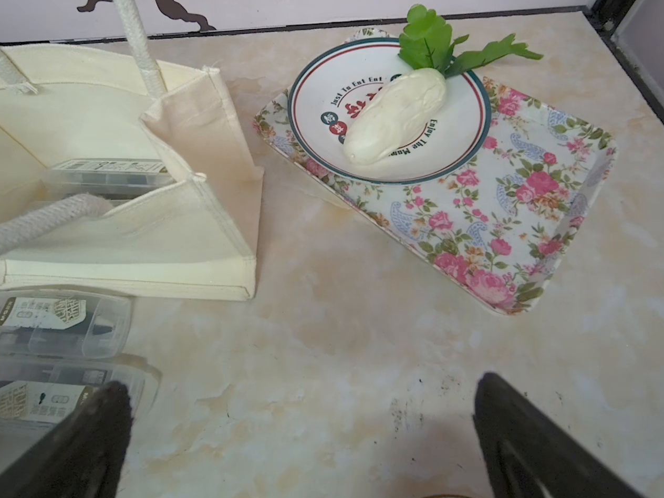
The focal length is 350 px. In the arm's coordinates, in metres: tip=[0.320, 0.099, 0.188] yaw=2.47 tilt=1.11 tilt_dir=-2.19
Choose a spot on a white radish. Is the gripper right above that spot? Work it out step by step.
White radish: at (390, 123)
Where the gripper would land: (329, 449)
Error right in the picture ≈ 0.065 m
Error up in the picture ≈ 0.223 m
Picture right, in the arm's axes = (cos(yaw), sin(yaw)) = (cos(2.47), sin(2.47)) = (-0.783, 0.622)
Picture up, in the arm's axes = (-sin(yaw), cos(yaw)) = (-0.622, -0.783)
Move = error right * picture right + error up * picture up = 0.065 * (-0.783, 0.622) + 0.223 * (-0.622, -0.783) = (-0.190, -0.134) m
Target = tip + move = (0.320, 0.099) + (-0.190, -0.134) = (0.130, -0.035) m
Length of the move = sqrt((-0.190)^2 + (-0.134)^2) = 0.232 m
Lined up (within 0.02 m)? 0.232 >= 0.02, so no
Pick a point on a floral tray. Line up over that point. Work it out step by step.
Floral tray: at (491, 221)
Where the gripper would land: (329, 449)
Error right in the picture ≈ 0.148 m
Error up in the picture ≈ 0.156 m
Picture right, in the arm's axes = (cos(yaw), sin(yaw)) = (cos(2.47), sin(2.47)) = (-0.783, 0.622)
Picture up, in the arm's axes = (-sin(yaw), cos(yaw)) = (-0.622, -0.783)
Move = error right * picture right + error up * picture up = 0.148 * (-0.783, 0.622) + 0.156 * (-0.622, -0.783) = (-0.213, -0.030) m
Target = tip + move = (0.320, 0.099) + (-0.213, -0.030) = (0.107, 0.069) m
Length of the move = sqrt((-0.213)^2 + (-0.030)^2) = 0.215 m
Lined up to begin with (within 0.02 m)? 0.215 >= 0.02, so no
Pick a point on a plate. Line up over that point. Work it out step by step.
Plate: at (352, 71)
Where the gripper would land: (329, 449)
Error right in the picture ≈ 0.039 m
Error up in the picture ≈ 0.339 m
Picture right, in the arm's axes = (cos(yaw), sin(yaw)) = (cos(2.47), sin(2.47)) = (-0.783, 0.622)
Picture up, in the arm's axes = (-sin(yaw), cos(yaw)) = (-0.622, -0.783)
Move = error right * picture right + error up * picture up = 0.039 * (-0.783, 0.622) + 0.339 * (-0.622, -0.783) = (-0.241, -0.241) m
Target = tip + move = (0.320, 0.099) + (-0.241, -0.241) = (0.079, -0.142) m
Length of the move = sqrt((-0.241)^2 + (-0.241)^2) = 0.341 m
Lined up to begin with (within 0.02 m)? 0.341 >= 0.02, so no
